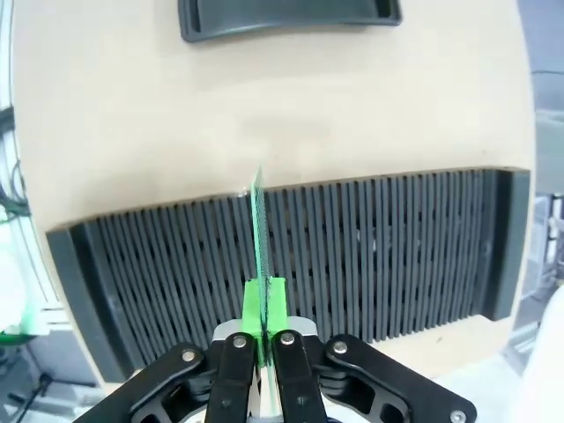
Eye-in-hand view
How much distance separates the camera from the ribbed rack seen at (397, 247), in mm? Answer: Approximately 300 mm.
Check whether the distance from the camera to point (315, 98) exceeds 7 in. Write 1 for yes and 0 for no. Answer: 1
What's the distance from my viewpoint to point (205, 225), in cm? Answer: Approximately 27.6 cm.
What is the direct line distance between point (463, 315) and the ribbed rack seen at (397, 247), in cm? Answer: Approximately 14.7 cm.
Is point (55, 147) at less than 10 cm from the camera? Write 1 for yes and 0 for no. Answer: 0
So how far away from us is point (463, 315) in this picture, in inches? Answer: Approximately 13.2 in.
